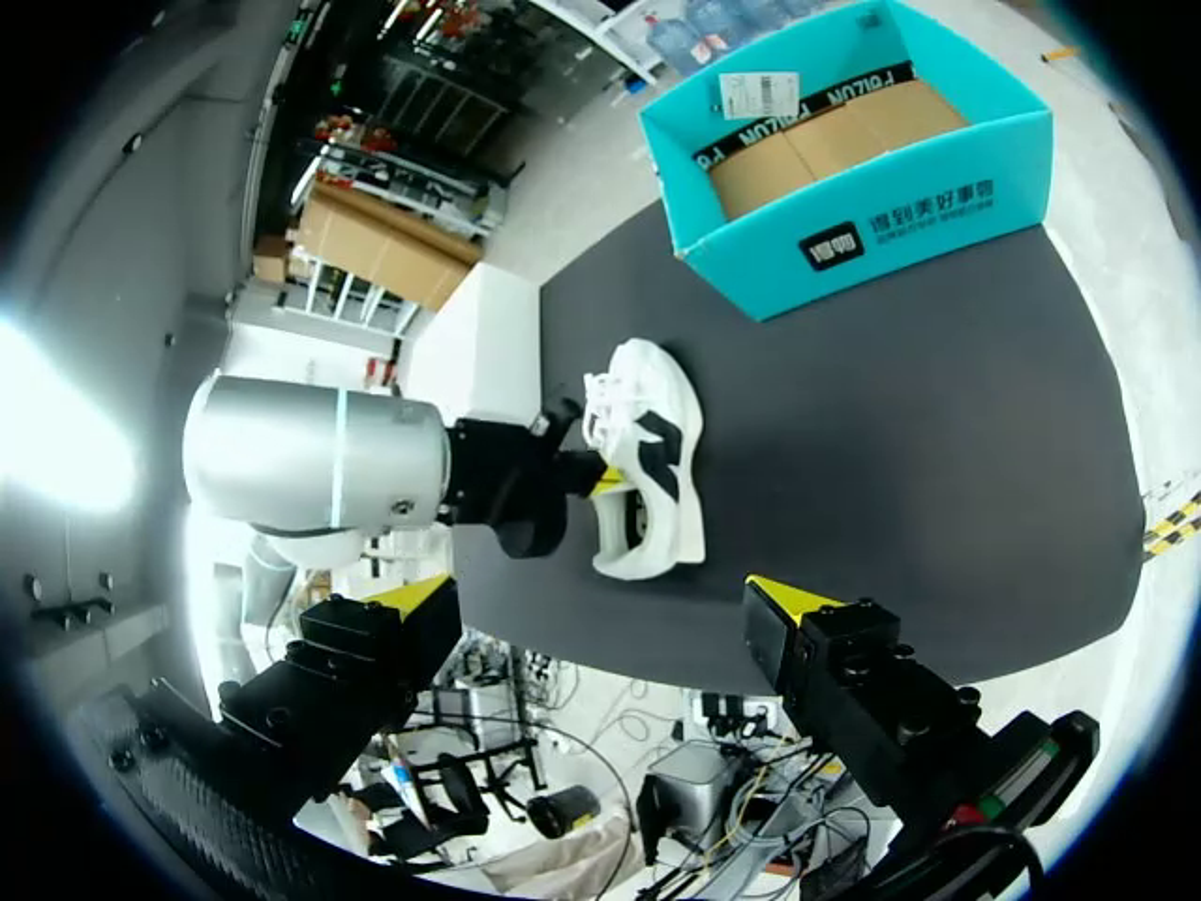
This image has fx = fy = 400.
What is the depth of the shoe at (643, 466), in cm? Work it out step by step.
Real size ~ 27.6 cm
Edge pixels: (641, 340), (645, 577)
Size in pixels = sqrt((645 - 641)**2 + (577 - 340)**2) = 237 px
Depth = focal length * real size / size in pixels = 400 * 27.6 / 237 = 46.6 cm
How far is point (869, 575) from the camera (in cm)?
29.2
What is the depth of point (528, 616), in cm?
64.9
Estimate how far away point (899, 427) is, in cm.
29.2
